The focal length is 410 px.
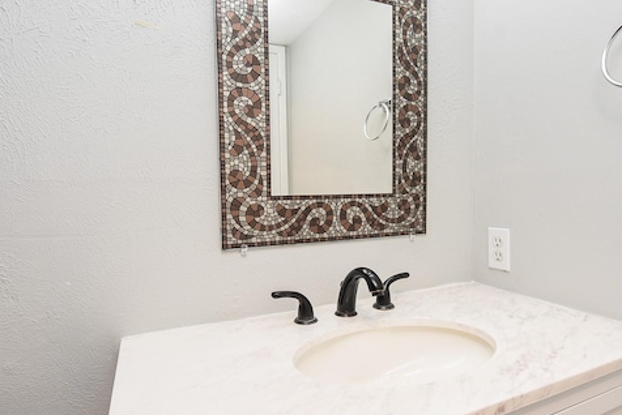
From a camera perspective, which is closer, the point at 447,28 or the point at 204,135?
the point at 204,135

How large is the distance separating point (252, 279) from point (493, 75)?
0.92 m

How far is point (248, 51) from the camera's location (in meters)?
0.98

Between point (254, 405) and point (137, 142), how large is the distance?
0.61 metres

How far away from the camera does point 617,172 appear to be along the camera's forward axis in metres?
0.92

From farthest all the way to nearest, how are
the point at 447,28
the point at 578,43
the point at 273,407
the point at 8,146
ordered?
the point at 447,28, the point at 578,43, the point at 8,146, the point at 273,407

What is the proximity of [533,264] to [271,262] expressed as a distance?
0.72 meters

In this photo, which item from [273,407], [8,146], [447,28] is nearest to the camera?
[273,407]

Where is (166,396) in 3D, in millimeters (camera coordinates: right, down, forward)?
(-229, 300, 651)

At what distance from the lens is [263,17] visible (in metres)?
0.99

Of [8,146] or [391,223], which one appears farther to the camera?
[391,223]

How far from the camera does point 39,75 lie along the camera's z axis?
833 millimetres

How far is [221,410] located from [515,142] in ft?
3.37

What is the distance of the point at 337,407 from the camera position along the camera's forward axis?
0.60 metres

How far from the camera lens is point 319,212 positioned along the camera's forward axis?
1.08 m

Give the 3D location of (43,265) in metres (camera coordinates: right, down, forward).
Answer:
(-0.55, 0.12, 0.85)

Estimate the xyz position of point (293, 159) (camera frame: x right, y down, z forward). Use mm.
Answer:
(-44, -121, 1045)

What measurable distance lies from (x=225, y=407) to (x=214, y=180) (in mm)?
525

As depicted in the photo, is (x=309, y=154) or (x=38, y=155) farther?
(x=309, y=154)

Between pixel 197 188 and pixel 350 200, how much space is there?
1.33 feet

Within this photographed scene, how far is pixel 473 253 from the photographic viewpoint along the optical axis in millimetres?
1315

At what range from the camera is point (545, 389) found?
2.15ft

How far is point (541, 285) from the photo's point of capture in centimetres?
111
